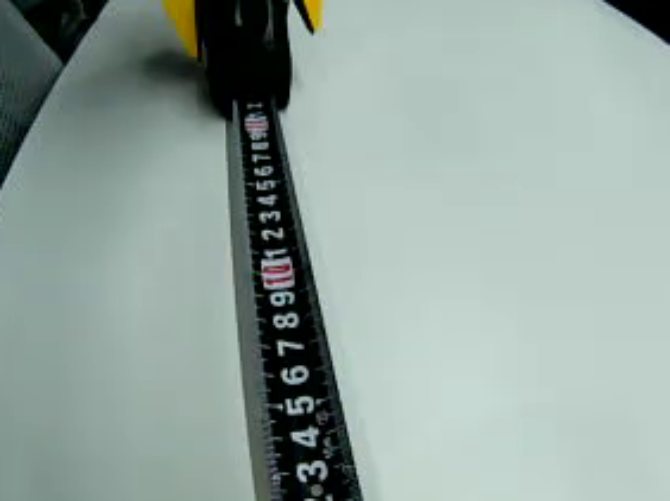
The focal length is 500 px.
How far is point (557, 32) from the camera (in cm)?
35.6
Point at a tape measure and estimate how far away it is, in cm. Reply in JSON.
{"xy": [298, 430], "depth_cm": 14.2}
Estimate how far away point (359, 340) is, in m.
0.170
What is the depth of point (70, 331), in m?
0.174
